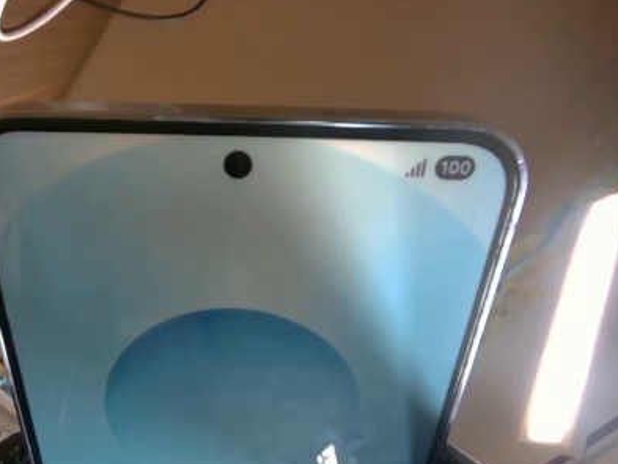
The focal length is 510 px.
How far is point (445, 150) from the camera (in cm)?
6.5
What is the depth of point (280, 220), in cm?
7.0
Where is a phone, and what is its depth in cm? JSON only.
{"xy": [239, 260], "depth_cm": 7.3}
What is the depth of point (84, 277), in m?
0.075
